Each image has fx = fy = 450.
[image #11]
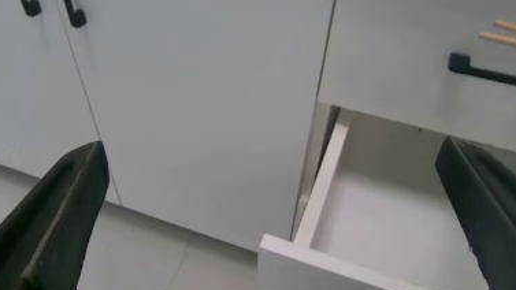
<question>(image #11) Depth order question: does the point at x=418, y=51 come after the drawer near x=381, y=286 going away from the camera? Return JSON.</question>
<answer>{"result": true}</answer>
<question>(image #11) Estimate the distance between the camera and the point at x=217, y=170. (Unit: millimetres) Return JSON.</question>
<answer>{"result_mm": 797}</answer>
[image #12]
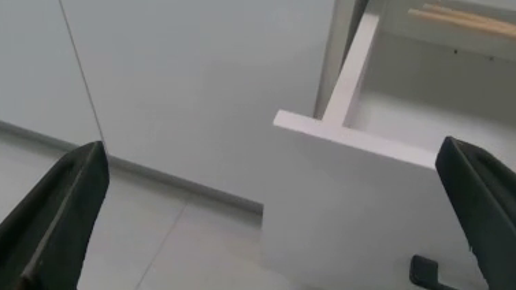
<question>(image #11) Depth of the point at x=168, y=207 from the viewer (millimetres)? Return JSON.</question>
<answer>{"result_mm": 937}</answer>
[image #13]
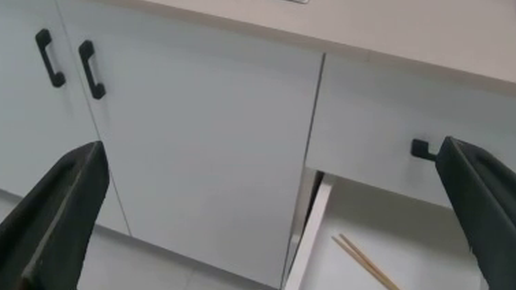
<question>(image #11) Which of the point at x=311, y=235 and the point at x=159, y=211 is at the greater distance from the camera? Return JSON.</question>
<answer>{"result": "point at x=159, y=211"}</answer>
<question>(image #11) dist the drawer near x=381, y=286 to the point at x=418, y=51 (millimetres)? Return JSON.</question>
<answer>{"result_mm": 266}</answer>
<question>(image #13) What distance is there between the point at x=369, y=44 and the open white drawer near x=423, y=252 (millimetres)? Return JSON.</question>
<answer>{"result_mm": 460}</answer>
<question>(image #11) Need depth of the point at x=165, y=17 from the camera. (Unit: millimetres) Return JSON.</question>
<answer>{"result_mm": 603}</answer>
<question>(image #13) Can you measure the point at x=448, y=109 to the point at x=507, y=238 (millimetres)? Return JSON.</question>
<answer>{"result_mm": 499}</answer>
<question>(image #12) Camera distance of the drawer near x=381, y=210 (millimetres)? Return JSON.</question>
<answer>{"result_mm": 355}</answer>
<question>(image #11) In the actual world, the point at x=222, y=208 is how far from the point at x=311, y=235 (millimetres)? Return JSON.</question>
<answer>{"result_mm": 396}</answer>
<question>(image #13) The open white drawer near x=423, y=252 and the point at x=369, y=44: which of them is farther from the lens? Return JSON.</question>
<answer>{"result": "open white drawer near x=423, y=252"}</answer>
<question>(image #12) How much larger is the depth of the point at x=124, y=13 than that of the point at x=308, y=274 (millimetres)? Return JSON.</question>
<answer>{"result_mm": 171}</answer>
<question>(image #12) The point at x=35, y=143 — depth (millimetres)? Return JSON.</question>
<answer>{"result_mm": 1022}</answer>
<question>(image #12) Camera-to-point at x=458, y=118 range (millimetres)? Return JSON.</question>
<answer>{"result_mm": 611}</answer>
